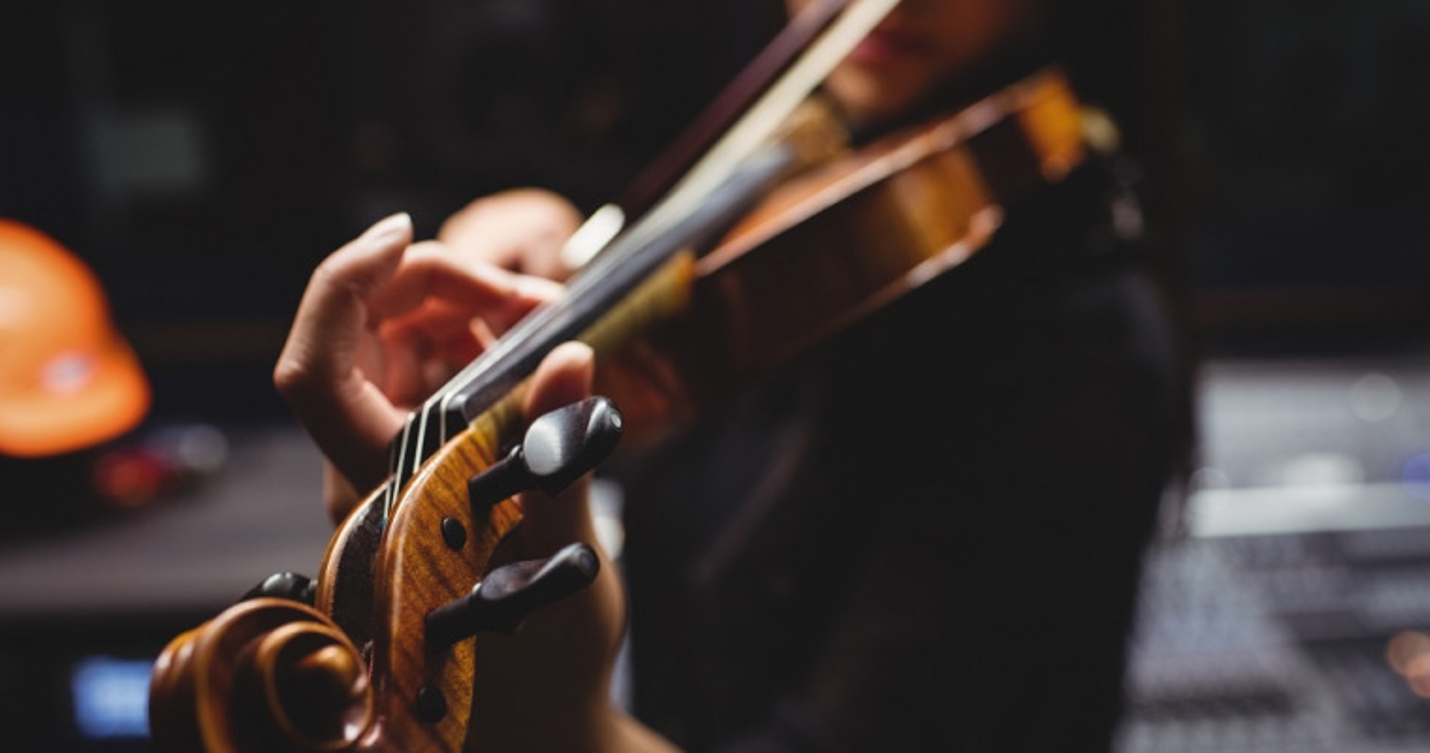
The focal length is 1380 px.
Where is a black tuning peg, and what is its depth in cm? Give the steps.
Location: (512, 595)
Endpoints: (428, 635), (599, 558)
Size in pixels = √((599 - 428)² + (635 - 558)²) = 188 px
Physical size ≈ 3.7 cm
Distance = focal length × physical size / size in pixels = 1380 × 3.7 / 188 = 27.2 cm
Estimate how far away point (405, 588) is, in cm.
28.4
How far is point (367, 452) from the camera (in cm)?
34.2
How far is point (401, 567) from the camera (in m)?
0.28
